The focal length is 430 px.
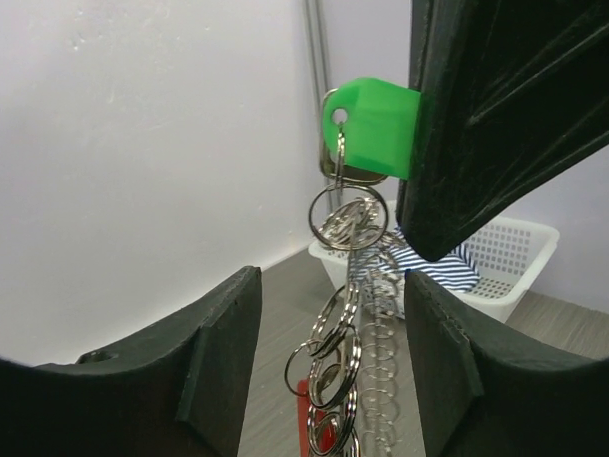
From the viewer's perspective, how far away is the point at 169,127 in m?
0.750

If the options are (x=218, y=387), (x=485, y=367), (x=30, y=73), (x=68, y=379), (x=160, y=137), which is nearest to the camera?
(x=68, y=379)

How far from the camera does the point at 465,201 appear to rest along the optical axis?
10.6cm

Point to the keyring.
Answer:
(347, 217)

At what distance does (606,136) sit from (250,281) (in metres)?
0.101

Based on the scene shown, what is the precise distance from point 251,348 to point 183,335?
0.045 m

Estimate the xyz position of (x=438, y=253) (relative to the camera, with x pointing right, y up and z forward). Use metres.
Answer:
(0.036, -0.007, 0.112)

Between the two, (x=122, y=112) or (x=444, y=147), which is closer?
(x=444, y=147)

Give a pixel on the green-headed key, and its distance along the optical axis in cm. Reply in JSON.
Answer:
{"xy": [369, 124], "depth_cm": 10.3}

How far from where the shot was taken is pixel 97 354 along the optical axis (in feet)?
0.260

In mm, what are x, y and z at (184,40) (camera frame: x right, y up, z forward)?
(-198, 313, 732)

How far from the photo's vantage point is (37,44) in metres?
0.606

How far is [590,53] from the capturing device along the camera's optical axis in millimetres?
93

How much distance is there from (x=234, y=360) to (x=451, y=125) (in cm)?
7.8

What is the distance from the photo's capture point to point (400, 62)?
783mm

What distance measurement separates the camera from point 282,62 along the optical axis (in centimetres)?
86.7

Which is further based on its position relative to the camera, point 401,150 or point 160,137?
point 160,137

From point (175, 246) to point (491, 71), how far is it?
0.764 meters

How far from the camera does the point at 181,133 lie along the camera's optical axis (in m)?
0.764
